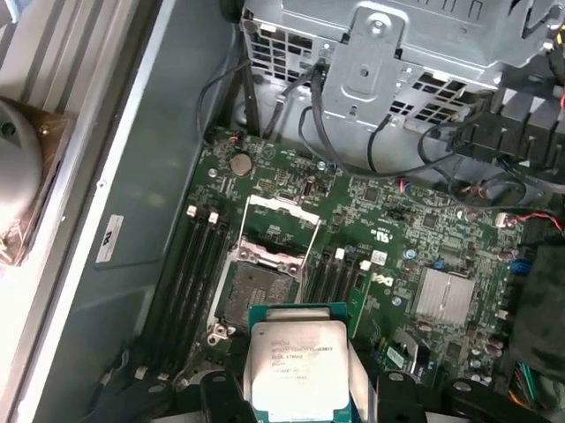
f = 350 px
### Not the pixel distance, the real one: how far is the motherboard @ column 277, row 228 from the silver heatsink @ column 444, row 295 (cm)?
Somewhere around 15.8 centimeters.

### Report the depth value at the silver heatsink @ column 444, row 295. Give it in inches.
12.0 inches from the camera.

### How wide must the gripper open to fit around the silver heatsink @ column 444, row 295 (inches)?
Around 1.8 inches across.

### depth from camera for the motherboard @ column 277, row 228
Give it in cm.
It's about 32.2 centimeters away.

